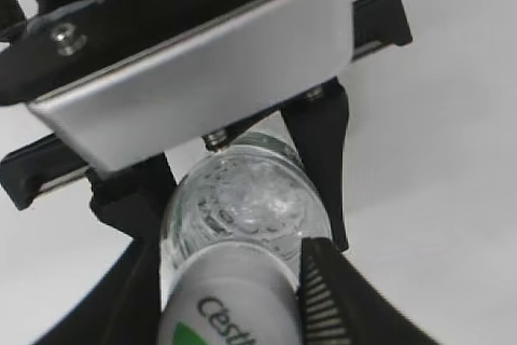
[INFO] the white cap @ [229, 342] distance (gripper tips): 17 mm
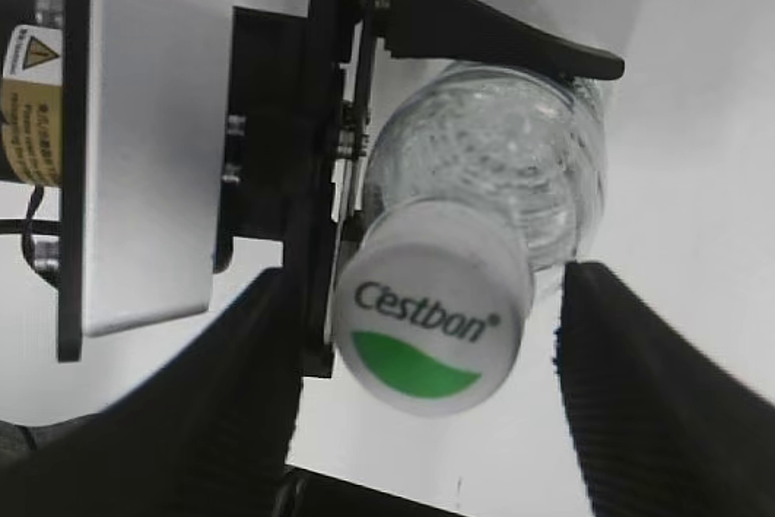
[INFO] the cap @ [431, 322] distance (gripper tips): 10 mm
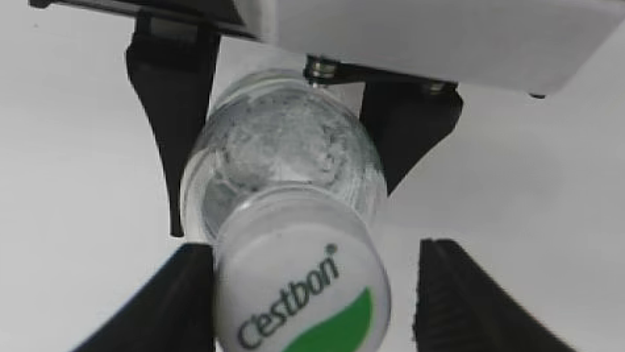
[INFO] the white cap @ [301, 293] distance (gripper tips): 14 mm
